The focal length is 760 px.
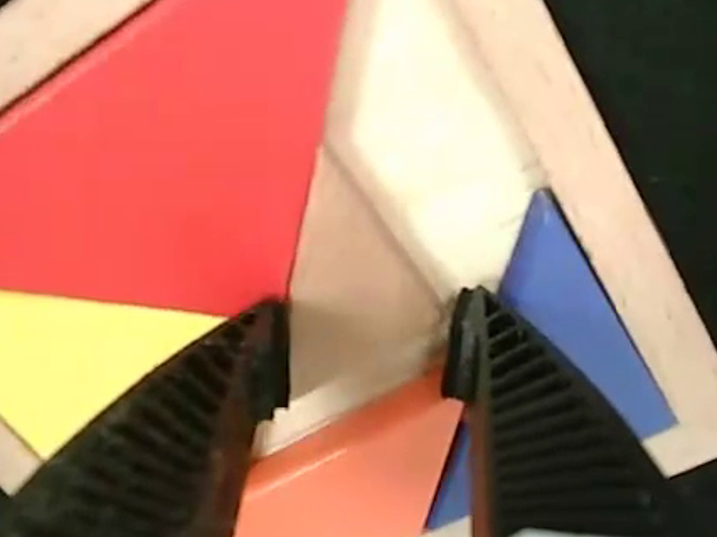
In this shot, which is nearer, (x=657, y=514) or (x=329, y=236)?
(x=657, y=514)

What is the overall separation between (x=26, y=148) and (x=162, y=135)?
2.0 cm

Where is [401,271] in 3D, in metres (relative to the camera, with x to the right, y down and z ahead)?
(0.007, 0.001, 0.127)

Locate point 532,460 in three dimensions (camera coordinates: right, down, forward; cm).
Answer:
(2.1, 2.3, 9.5)

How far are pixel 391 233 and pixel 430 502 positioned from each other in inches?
2.08

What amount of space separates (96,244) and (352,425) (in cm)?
5.5

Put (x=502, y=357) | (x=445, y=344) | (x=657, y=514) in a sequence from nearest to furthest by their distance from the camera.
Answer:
(x=657, y=514) < (x=502, y=357) < (x=445, y=344)

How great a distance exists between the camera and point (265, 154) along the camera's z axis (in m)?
0.114

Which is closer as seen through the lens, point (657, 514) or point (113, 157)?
point (657, 514)

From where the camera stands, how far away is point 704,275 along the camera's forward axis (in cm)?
12.9

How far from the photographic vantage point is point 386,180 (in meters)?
0.119

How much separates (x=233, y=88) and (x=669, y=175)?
0.068 m

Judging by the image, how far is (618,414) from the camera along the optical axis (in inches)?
4.06

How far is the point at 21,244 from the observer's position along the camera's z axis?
11.9 cm

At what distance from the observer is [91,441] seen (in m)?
0.095

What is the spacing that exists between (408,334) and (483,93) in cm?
4.4

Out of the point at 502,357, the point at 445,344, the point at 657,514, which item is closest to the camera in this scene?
the point at 657,514

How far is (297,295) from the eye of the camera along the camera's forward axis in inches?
5.08

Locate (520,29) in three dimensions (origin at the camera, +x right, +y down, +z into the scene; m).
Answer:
(0.023, -0.034, 0.106)

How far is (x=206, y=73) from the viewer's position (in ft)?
0.350

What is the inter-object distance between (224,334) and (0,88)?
4.8cm

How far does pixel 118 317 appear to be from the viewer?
5.04 inches

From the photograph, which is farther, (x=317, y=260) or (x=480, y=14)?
(x=317, y=260)
